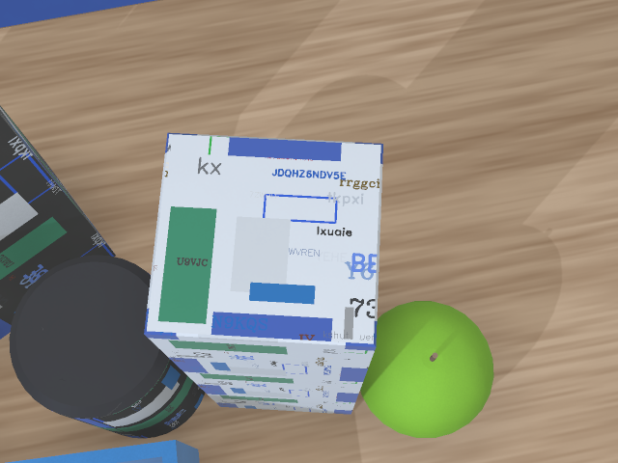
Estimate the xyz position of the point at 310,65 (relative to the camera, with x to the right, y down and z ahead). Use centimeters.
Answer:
(0.1, -9.8, 51.4)

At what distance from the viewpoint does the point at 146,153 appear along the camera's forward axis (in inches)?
19.61

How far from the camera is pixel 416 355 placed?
1.315 ft

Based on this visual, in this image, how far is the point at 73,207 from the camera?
1.311 ft

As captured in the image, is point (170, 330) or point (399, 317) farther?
point (399, 317)

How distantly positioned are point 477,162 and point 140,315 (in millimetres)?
232

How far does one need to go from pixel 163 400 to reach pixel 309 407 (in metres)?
0.086

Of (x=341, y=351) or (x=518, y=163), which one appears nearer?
(x=341, y=351)

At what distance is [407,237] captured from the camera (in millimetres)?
482

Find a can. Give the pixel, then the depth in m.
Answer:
(98, 350), 0.342 m

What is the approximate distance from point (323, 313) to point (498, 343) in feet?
0.758

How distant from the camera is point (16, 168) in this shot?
34.0cm

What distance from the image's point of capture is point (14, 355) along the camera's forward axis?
344 mm

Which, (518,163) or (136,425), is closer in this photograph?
(136,425)

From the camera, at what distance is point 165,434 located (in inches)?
17.77

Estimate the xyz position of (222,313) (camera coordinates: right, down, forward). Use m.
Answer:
(-0.026, 0.024, 0.257)

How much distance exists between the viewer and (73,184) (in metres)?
0.493

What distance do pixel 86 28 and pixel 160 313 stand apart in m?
0.316
